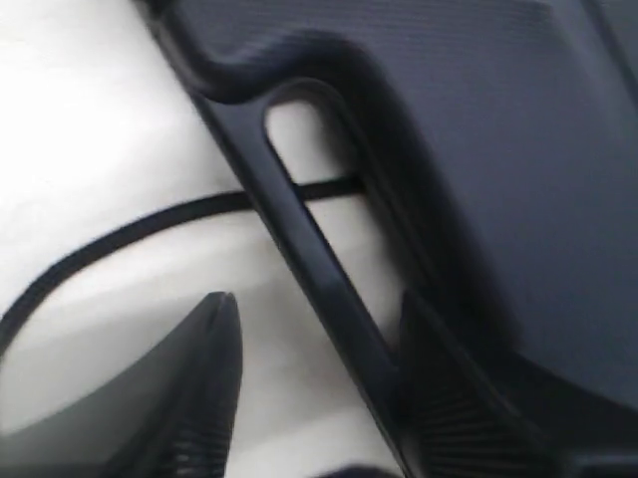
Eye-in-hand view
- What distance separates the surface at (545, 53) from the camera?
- 0.147 meters
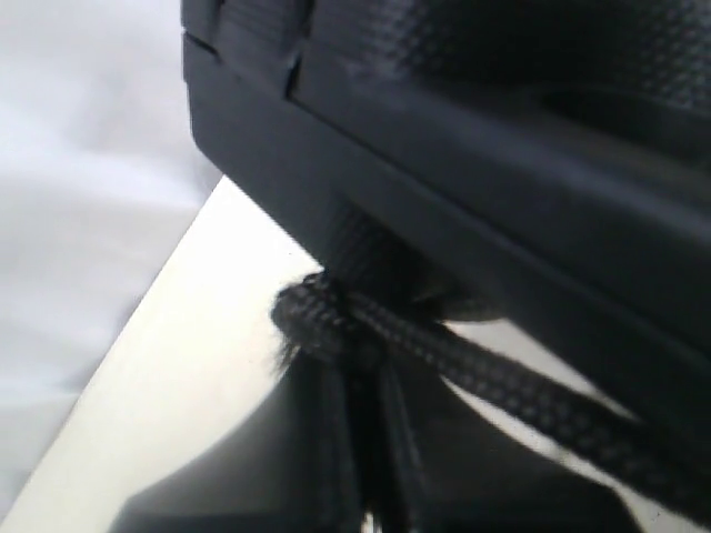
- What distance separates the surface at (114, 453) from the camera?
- 0.421 meters
